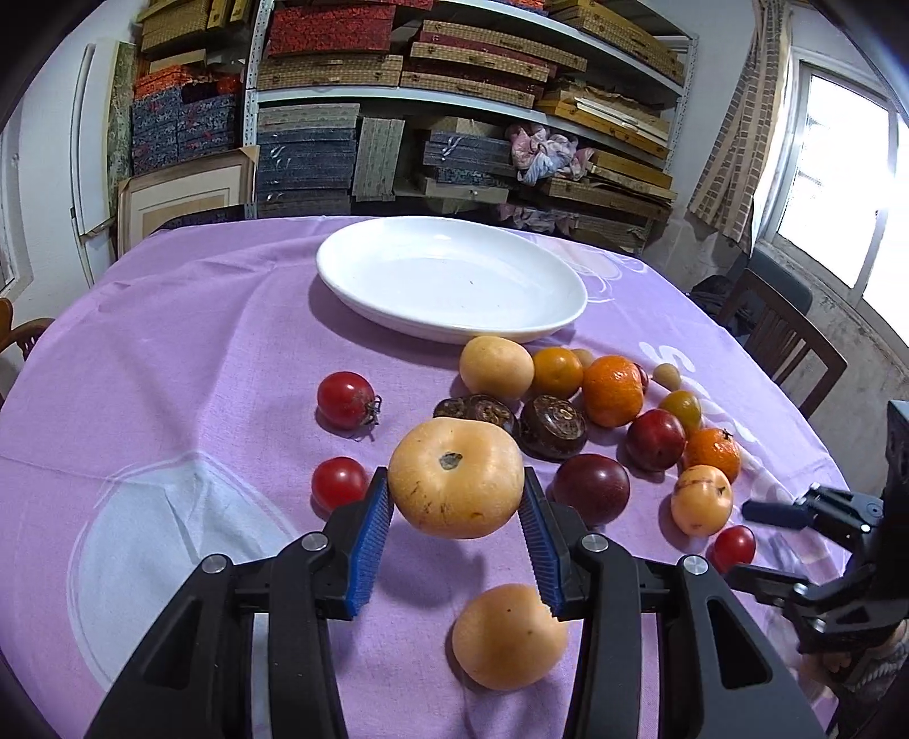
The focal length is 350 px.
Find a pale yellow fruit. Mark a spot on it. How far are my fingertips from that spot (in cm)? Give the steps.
Where the fingertips would meet: at (455, 477), depth ≈ 13.1 cm
Pale yellow fruit: at (493, 365), depth ≈ 19.8 cm
Forward = object depth − fingertip depth = 19.8 − 13.1 = 6.7 cm
Right of the fingertips ≈ 2.2 cm
Down from the fingertips ≈ -4.7 cm
Distance = √(forward² + right² + down²) = √(6.7² + 2.2² + (-4.7)²) = 8.5 cm
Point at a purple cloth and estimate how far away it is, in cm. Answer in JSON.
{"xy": [162, 437], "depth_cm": 15.4}
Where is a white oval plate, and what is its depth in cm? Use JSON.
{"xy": [449, 281], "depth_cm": 33.5}
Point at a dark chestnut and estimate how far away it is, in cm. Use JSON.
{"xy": [550, 427], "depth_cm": 19.0}
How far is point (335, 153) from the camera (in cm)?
105.2
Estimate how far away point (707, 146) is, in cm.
105.6
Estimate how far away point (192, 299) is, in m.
0.255
